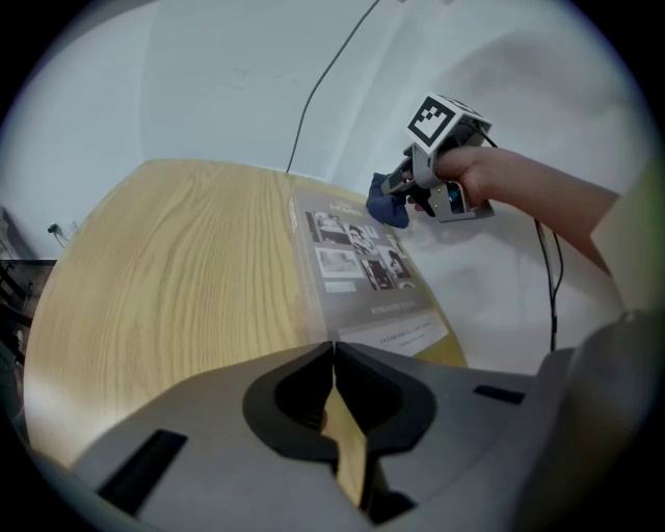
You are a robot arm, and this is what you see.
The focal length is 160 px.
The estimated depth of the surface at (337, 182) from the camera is 0.514m.
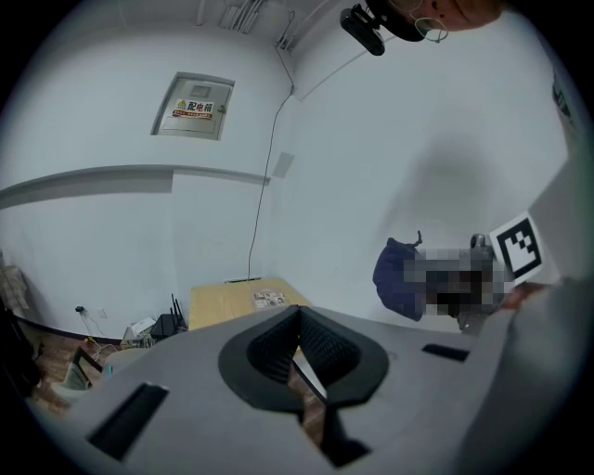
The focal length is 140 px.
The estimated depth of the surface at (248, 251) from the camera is 1.050m.
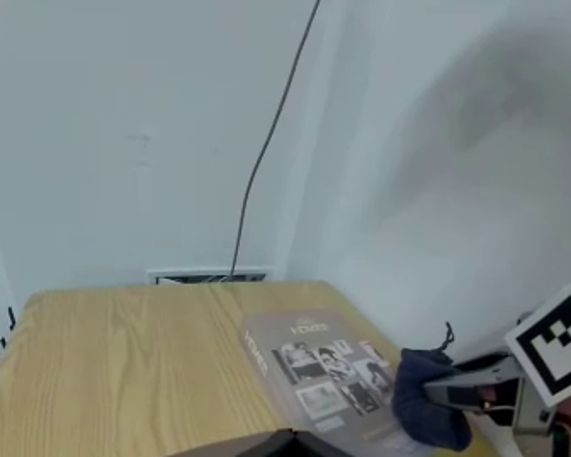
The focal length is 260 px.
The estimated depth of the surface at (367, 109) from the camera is 0.584m.
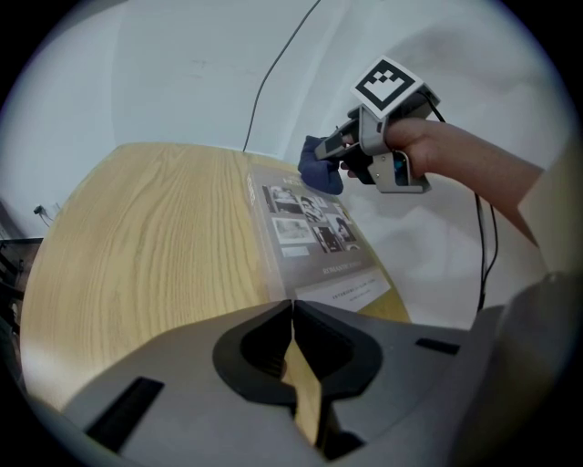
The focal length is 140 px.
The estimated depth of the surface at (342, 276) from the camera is 0.148m.
